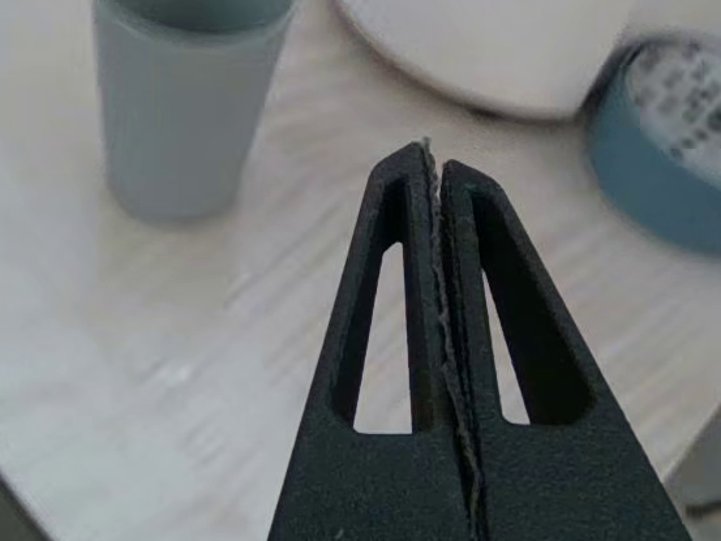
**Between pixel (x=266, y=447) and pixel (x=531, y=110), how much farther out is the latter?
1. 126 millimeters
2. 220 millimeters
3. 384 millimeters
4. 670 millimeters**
1.

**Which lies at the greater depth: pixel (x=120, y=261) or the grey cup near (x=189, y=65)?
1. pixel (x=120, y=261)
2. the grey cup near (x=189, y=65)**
1.

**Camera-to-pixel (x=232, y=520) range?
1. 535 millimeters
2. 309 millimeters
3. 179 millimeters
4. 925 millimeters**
2.

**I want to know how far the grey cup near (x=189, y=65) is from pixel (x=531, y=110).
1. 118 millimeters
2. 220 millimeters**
2.

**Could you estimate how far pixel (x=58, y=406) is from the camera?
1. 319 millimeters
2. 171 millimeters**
1.

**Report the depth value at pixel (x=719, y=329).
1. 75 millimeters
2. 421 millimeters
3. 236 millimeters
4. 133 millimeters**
2.

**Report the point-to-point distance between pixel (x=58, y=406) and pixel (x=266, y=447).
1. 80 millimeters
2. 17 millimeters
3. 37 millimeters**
1.

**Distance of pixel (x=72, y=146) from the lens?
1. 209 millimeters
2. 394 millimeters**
2.

